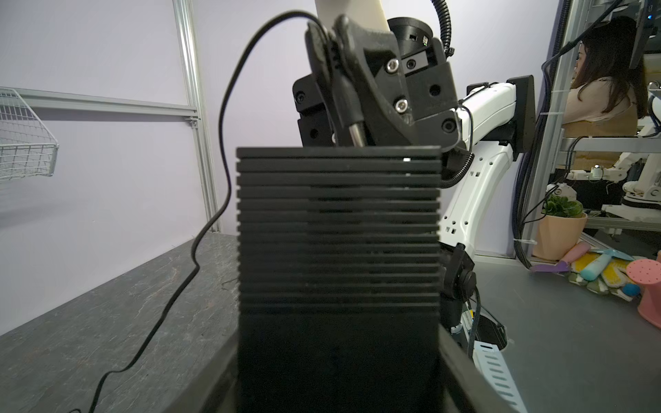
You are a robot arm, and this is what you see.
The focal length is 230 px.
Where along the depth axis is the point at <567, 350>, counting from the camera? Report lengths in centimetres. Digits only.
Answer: 37.6
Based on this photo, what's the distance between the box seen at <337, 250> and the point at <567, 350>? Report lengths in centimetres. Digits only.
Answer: 53.0
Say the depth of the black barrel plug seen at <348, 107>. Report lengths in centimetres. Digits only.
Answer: 8.2
